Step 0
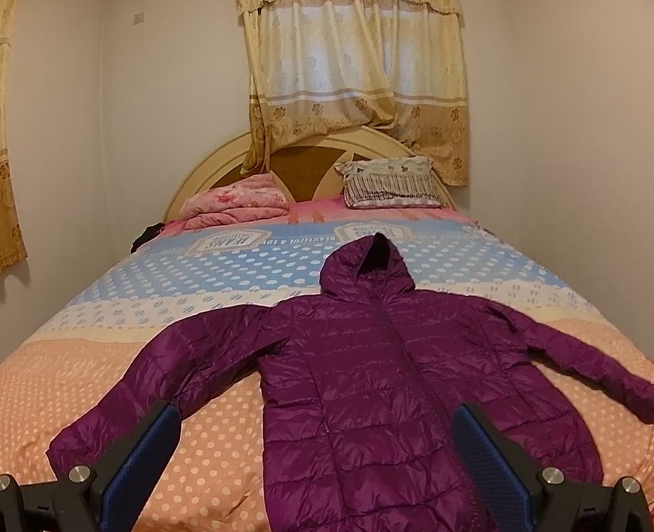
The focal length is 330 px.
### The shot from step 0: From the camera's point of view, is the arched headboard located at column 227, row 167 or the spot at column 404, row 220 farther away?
arched headboard located at column 227, row 167

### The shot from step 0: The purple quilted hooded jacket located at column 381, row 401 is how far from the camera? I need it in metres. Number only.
0.40

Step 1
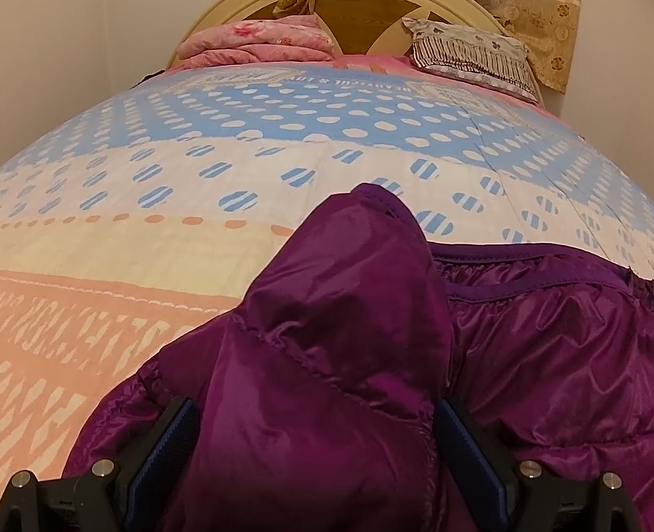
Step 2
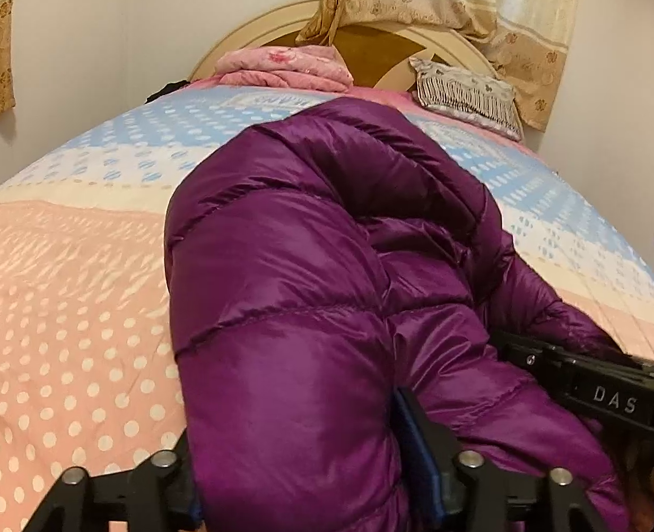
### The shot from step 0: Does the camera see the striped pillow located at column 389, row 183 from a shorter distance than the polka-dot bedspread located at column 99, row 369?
no

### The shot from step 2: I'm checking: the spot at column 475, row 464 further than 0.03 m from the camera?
yes

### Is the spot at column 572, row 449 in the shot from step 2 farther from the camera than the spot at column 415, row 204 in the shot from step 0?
no

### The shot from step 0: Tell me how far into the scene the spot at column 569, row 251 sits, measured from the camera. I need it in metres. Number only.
1.62

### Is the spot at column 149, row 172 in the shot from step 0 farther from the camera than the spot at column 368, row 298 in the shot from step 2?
yes

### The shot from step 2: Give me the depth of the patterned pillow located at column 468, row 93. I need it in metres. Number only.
1.33

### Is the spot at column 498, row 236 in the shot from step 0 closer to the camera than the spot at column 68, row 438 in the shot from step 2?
no

